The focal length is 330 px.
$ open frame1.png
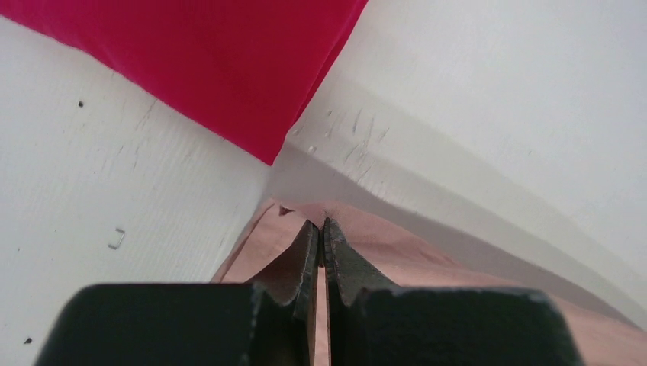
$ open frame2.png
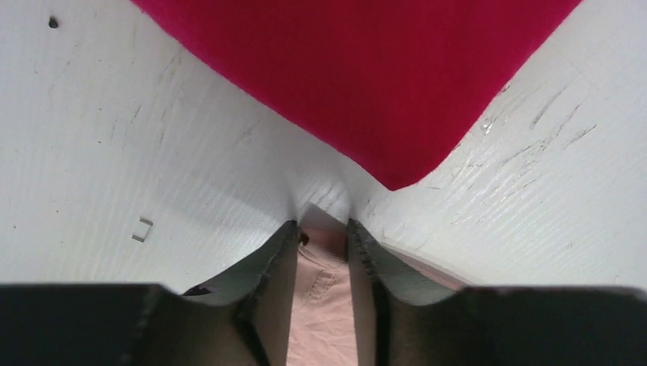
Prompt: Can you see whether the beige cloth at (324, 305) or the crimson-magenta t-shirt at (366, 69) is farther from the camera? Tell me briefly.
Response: Probably the beige cloth.

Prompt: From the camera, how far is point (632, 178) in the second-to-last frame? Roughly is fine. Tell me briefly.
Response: I'd say 26 centimetres.

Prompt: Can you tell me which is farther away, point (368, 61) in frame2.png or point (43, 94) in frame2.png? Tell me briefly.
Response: Point (43, 94) in frame2.png is further away.

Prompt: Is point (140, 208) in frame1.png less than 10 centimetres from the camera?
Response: Nope.

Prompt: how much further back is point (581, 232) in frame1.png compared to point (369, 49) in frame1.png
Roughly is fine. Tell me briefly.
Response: Roughly 5 centimetres.

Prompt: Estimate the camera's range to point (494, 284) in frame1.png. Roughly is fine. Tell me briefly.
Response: 25 centimetres or so.

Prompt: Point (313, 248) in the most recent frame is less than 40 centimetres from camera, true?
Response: Yep.

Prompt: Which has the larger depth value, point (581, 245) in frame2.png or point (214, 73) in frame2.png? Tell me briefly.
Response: I'd go with point (581, 245) in frame2.png.

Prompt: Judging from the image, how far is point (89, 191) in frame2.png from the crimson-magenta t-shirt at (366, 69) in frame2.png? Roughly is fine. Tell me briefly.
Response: It comes to 13 centimetres.

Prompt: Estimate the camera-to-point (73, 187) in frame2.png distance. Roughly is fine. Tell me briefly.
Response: Somewhere near 14 centimetres.

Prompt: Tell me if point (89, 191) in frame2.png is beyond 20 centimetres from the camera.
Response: Nope.

